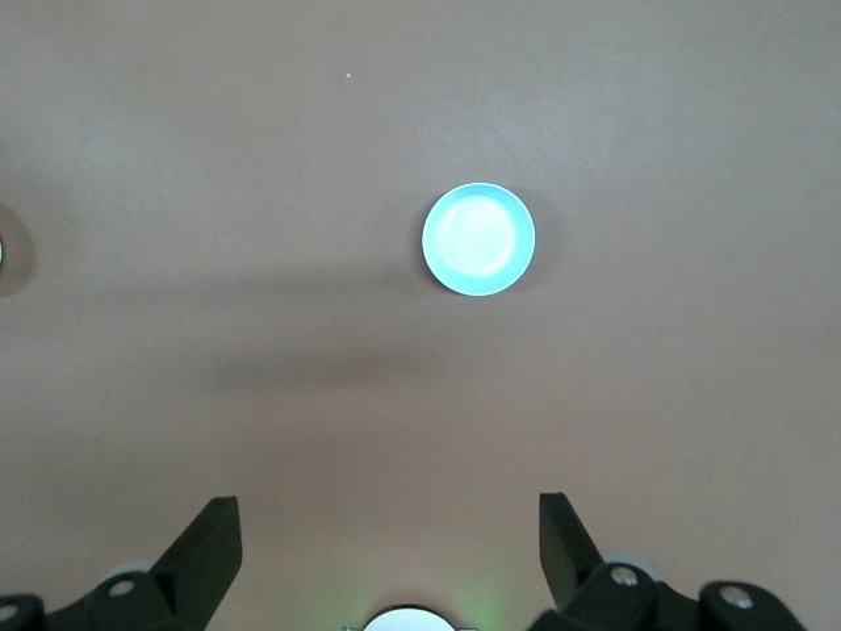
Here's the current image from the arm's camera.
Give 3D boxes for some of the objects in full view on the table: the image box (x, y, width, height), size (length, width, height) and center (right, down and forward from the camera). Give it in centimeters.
light blue bowl: [422, 183, 113, 113]; [12.2, 12.2, 1.8]; [6.6, -8.5, 58.0] cm

